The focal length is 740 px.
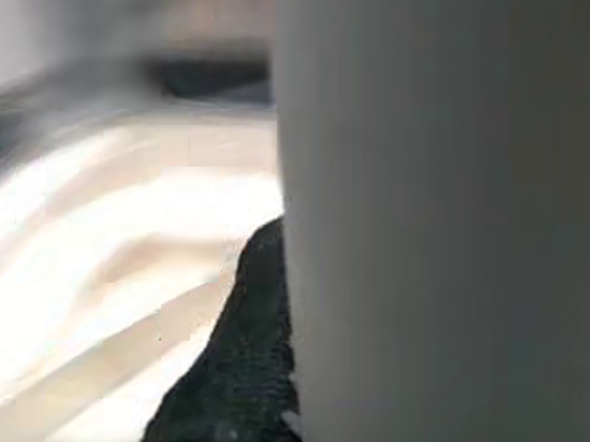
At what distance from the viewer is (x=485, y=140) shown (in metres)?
0.05

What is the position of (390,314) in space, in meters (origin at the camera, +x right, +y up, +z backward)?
(0.008, -0.007, -0.057)

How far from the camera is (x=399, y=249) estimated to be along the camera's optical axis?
0.05m

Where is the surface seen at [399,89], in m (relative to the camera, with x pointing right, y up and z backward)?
(0.007, 0.009, -0.048)

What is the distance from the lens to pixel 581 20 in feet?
0.14

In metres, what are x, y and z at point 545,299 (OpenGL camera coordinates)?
(0.018, -0.006, -0.050)

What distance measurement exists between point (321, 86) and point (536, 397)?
0.093 ft

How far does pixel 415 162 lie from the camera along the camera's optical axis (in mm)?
50

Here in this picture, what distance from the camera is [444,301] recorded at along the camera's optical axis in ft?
0.18

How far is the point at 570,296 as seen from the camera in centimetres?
5.0

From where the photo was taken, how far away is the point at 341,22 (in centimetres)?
4.9

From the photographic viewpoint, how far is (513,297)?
0.05 meters

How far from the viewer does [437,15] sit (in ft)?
0.15
